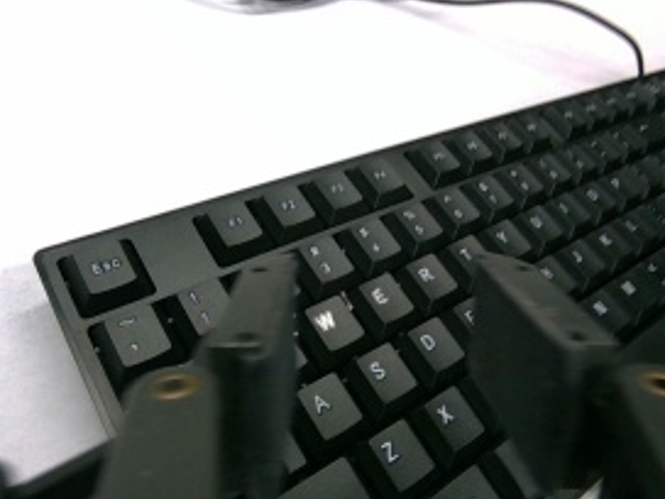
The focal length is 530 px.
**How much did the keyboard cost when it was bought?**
I can't tell the keyboard's price from a photo.

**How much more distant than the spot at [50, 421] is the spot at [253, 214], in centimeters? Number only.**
3.5

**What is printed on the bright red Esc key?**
The Esc key is black, not red; it reads "Esc".

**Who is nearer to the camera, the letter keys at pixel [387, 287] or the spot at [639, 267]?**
letter keys at pixel [387, 287]

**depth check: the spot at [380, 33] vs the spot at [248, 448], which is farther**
spot at [380, 33]

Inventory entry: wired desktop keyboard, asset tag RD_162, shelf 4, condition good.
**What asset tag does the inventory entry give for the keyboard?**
The keyboard's asset tag is RD_162.

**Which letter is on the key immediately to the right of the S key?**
D

